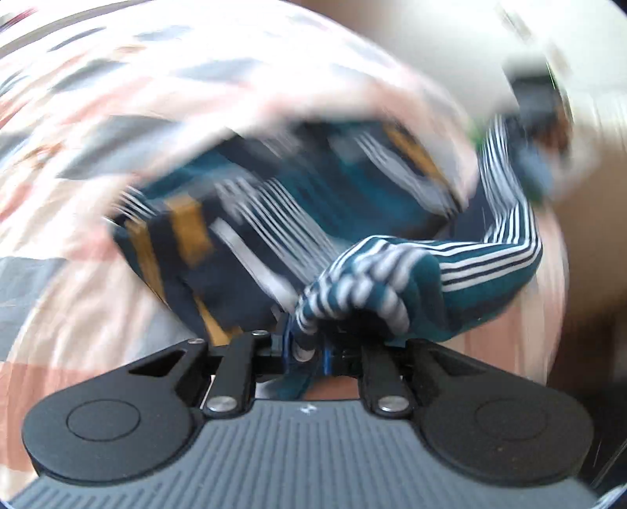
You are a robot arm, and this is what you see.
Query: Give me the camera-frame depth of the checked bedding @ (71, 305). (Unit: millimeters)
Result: 215 mm
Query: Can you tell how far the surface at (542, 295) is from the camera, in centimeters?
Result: 43.1 cm
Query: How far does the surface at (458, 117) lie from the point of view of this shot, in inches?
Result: 27.8 in
